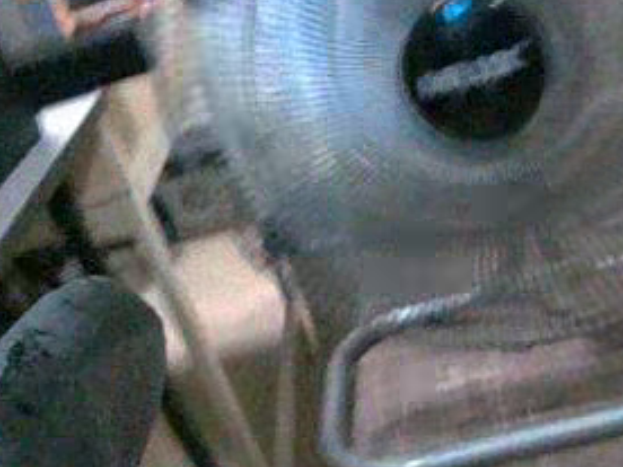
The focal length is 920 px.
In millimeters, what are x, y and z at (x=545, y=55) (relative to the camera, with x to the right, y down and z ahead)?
(149, -114, 575)

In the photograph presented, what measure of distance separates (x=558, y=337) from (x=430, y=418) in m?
0.125

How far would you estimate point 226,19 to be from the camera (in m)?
0.612

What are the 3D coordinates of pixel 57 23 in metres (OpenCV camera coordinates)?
(-0.251, -0.209, 0.946)

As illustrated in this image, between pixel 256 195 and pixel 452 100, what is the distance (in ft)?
0.515

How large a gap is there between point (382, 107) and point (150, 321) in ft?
1.708

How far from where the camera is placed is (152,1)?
2.054ft

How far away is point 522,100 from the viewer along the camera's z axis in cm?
58.7

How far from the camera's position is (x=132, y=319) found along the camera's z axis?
0.099m

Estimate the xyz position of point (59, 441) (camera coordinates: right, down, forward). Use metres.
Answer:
(-0.020, 0.017, 0.076)

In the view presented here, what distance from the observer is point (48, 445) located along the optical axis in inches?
2.92

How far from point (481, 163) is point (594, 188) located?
87 mm

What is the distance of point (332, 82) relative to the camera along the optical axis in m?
0.614

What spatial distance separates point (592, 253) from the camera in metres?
0.670

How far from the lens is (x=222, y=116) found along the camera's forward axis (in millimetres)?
636

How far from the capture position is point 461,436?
27.38 inches
